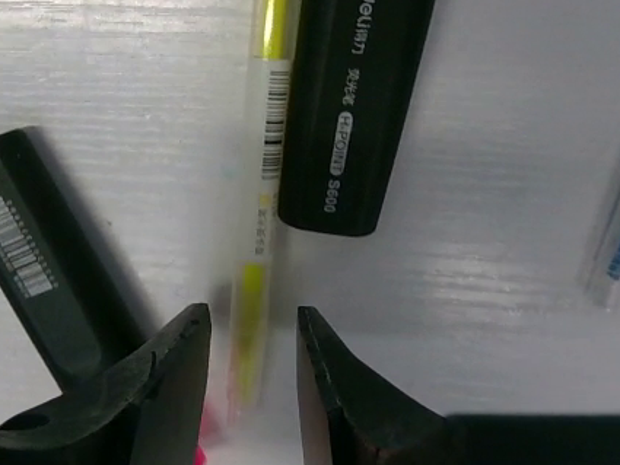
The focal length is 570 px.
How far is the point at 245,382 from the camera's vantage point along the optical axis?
159mm

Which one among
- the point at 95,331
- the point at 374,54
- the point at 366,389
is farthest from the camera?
the point at 95,331

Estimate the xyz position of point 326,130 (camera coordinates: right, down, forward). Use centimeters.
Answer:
(0.3, -2.2, 12.5)

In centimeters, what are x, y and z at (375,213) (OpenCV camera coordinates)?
(1.5, -0.4, 13.5)

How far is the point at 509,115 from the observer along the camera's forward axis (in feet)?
0.446

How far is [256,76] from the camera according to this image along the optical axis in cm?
12.9

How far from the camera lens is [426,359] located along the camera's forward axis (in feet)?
0.523

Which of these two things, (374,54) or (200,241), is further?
(200,241)

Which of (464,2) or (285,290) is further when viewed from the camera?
(285,290)

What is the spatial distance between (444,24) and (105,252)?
99mm

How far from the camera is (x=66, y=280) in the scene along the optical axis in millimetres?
136

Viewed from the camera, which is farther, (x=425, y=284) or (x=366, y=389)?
(x=425, y=284)

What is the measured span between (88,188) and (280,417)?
0.084 meters

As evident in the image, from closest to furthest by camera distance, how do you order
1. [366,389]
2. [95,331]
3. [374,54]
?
[366,389], [374,54], [95,331]

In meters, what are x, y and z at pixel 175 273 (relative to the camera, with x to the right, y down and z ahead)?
(-0.036, 0.011, 0.149)

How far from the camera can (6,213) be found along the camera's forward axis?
0.130m

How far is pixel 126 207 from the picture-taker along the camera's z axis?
142mm

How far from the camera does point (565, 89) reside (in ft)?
0.440

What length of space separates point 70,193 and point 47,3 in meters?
0.044

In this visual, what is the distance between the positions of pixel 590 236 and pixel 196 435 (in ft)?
0.350

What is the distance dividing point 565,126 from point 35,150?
125mm

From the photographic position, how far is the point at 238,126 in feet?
0.448

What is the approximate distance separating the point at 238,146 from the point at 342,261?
0.129ft
